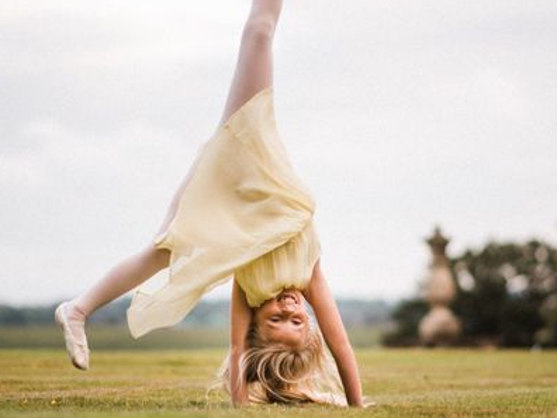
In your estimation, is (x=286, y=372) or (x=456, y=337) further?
(x=456, y=337)

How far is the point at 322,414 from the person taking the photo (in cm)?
498

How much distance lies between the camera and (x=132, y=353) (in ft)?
58.7

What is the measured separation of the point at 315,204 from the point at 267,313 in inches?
31.4

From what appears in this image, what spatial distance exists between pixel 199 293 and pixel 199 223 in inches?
18.3

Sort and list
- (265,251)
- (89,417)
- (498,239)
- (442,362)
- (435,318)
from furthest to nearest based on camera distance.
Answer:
(498,239) > (435,318) > (442,362) > (265,251) > (89,417)

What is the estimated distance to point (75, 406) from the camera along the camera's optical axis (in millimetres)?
5562

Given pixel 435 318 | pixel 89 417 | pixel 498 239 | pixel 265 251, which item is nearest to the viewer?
pixel 89 417

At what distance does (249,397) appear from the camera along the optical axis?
605 cm

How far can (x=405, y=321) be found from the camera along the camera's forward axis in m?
52.4

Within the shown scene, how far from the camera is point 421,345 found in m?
25.0

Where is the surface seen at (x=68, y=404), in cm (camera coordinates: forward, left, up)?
(569, 126, -117)

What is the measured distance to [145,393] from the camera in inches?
269

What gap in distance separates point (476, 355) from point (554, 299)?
65.0ft

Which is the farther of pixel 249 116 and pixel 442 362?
pixel 442 362

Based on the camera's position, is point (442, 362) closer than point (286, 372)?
No

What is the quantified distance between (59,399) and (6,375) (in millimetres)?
3167

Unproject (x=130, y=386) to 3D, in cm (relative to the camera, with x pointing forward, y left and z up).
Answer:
(763, 120, -143)

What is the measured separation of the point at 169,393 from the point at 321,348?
122 cm

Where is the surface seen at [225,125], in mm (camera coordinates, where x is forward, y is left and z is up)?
(6348, 351, 553)

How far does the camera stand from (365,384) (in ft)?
28.7

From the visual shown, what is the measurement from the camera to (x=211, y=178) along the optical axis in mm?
6361

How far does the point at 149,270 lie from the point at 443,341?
18.9 metres
